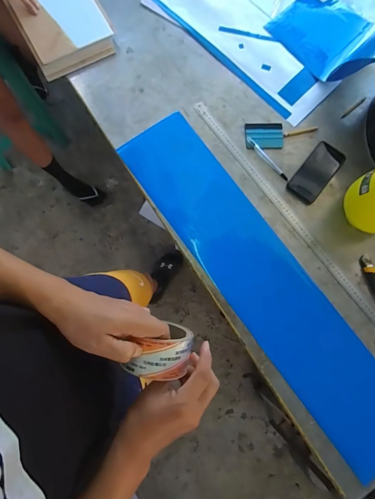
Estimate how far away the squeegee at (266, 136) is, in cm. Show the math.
Opposite edges: (244, 136), (283, 136)
Physical size parallel to the image plane ≈ 10.2 cm
Size in the image = 283 - 244 = 39 px
Focal length ≈ 300 px
Distance from the camera = focal length * physical size / size in the image = 300 * 10.2 / 39 = 78.5 cm
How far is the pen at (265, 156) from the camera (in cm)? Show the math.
Opposite edges: (247, 138), (287, 180)
Physical size parallel to the image plane ≈ 15.0 cm
Size in the image = sqrt((287 - 247)^2 + (180 - 138)^2) = 58 px
Distance from the camera = focal length * physical size / size in the image = 300 * 15.0 / 58 = 77.6 cm
